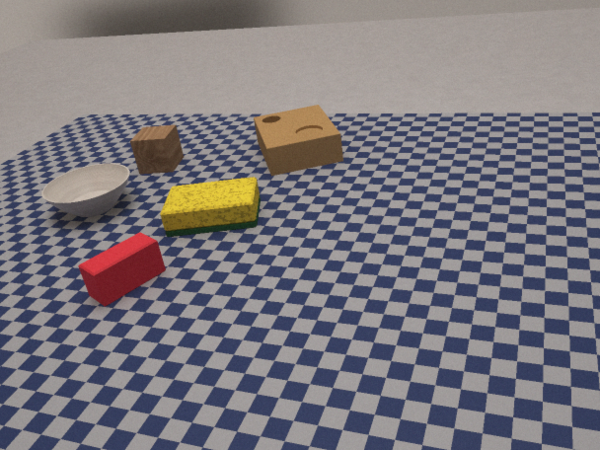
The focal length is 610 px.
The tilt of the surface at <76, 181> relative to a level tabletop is 53°.
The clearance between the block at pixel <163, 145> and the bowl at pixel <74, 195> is 3.6 cm.
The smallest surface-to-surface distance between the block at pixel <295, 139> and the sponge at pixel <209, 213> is 5.2 cm.
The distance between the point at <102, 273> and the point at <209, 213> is 11.8 cm.
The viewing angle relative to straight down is 60°.
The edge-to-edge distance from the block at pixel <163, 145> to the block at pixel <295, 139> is 9.0 cm.
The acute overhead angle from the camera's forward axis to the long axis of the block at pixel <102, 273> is 48°.
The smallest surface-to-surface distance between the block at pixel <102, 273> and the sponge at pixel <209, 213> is 4.1 cm.
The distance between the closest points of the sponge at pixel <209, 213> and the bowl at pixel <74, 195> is 5.1 cm.
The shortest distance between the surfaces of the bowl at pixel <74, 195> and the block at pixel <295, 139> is 14.3 cm.
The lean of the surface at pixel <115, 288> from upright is 0°.
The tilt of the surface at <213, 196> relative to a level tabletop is 0°.
